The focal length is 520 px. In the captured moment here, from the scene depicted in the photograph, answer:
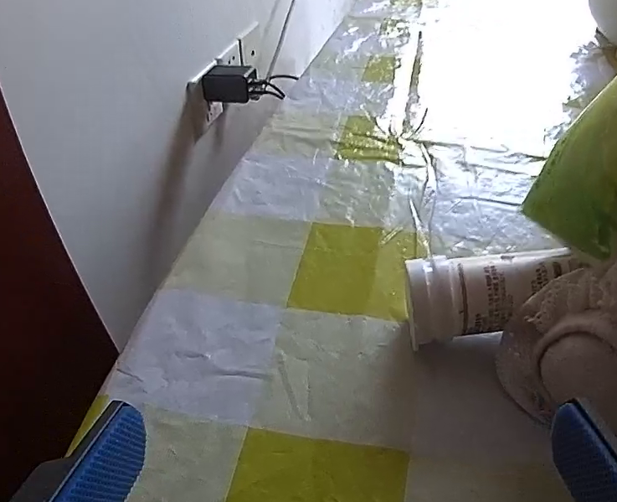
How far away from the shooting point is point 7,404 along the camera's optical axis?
224 millimetres

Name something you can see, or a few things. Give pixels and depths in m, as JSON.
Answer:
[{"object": "checked tablecloth", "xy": [309, 473], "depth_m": 0.157}, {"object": "plug", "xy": [229, 84], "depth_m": 0.665}, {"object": "white bottle", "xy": [477, 297], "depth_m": 0.172}]

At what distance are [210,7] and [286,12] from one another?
12.75 inches

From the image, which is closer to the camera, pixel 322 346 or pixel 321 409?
pixel 321 409

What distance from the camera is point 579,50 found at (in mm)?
431

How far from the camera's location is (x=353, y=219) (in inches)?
9.86

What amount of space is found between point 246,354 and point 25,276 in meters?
0.127

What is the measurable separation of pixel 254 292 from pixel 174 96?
1.563ft

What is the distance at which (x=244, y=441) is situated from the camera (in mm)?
167

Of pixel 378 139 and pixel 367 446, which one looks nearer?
pixel 367 446

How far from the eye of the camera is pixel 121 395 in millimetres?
181

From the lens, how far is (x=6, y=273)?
21.9 centimetres

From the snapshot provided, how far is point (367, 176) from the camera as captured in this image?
0.277 meters

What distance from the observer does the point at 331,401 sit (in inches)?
6.97

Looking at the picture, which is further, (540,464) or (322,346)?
(322,346)

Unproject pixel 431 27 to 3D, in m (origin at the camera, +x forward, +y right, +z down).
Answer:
(0.464, 0.117, -0.221)

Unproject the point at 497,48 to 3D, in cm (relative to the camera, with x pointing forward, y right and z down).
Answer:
(42.5, 17.0, -18.8)

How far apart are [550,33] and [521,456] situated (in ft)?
1.536
